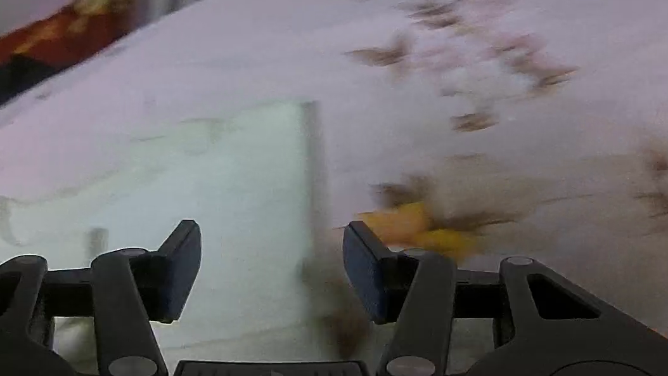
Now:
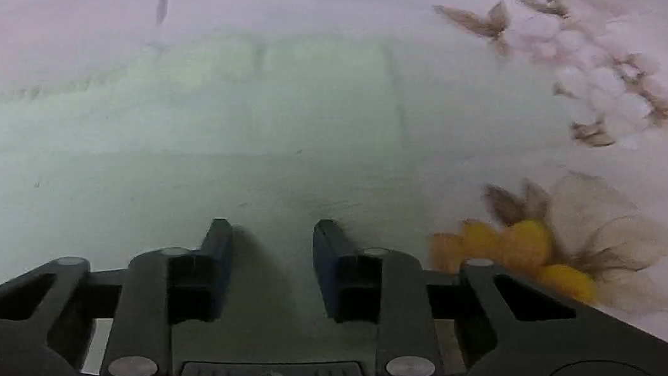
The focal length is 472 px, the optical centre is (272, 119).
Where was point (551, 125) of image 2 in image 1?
[438, 123]
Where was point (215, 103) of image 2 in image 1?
[189, 171]
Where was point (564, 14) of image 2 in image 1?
[457, 22]
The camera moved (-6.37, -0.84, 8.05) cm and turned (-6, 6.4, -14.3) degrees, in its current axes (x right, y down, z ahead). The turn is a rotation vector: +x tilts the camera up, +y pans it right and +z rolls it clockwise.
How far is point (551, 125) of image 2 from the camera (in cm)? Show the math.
Match in image 1: (438, 123)
Lens distortion: too large to triangulate
Depth by eye ≈ 19.3 cm
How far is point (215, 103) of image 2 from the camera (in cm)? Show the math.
Match in image 1: (189, 171)
Lens distortion: small
Corrected for the turn = (189, 171) rotated by (6, -6.4, 14.3) degrees = (130, 93)
Shift in x = 130 − 215 = -85 px
Pixels from centre = 130 − 272 = -142 px
Depth = (focal length × move right − pixels from centre × move ahead) ÷ shift = (472 × (-6.37) − (-142) × 8.05) ÷ (-85) = (-3006.64 − (-1143.1)) ÷ (-85) = -1863.54 ÷ (-85) = 21.9 cm
